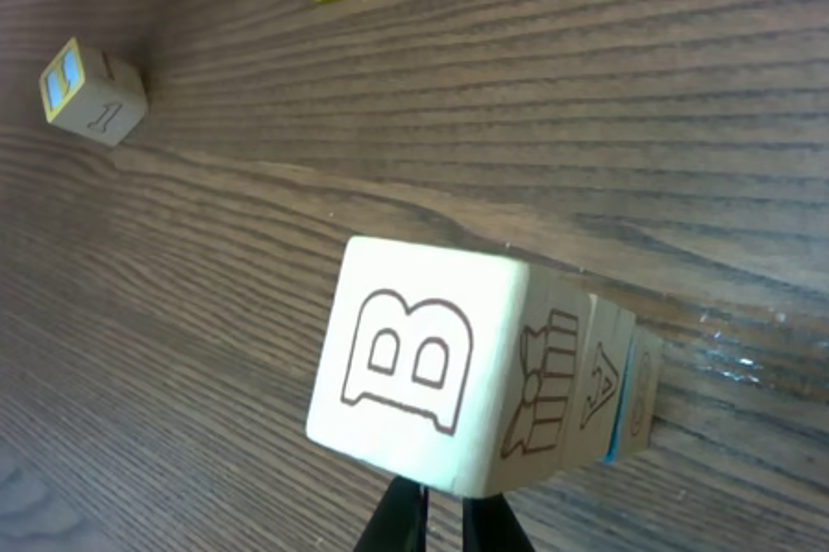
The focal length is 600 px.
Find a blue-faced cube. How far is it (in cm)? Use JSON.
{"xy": [89, 84], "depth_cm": 25.9}
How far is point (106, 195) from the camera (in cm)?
28.6
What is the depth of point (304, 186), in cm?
22.2
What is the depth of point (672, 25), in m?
0.16
